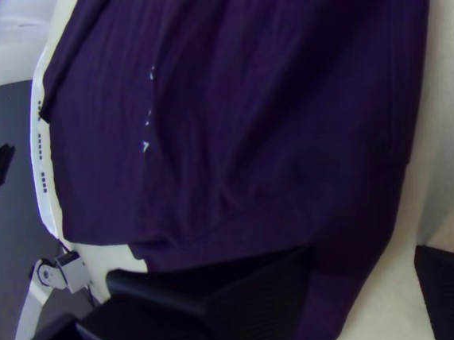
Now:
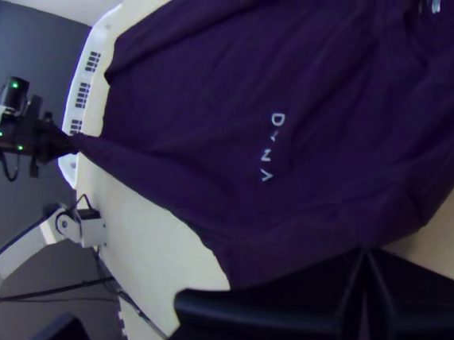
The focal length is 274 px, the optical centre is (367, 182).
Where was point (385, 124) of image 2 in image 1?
[255, 11]
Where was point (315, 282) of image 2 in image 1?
on the gripper
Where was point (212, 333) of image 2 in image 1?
on the gripper
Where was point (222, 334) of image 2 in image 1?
on the gripper
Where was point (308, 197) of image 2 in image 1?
[190, 155]
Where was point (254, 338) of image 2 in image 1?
on the gripper
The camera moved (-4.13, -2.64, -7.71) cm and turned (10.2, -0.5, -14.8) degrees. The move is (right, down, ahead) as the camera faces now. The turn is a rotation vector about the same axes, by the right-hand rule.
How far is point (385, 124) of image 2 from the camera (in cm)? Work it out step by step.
Same point in image 1: (255, 11)
Lens distortion: too large to triangulate
Estimated depth ≈ 18.4 cm
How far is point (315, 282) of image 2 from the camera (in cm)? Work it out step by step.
Same point in image 1: it moves with the camera, so can't triangulate
Estimated depth ≈ 6.1 cm
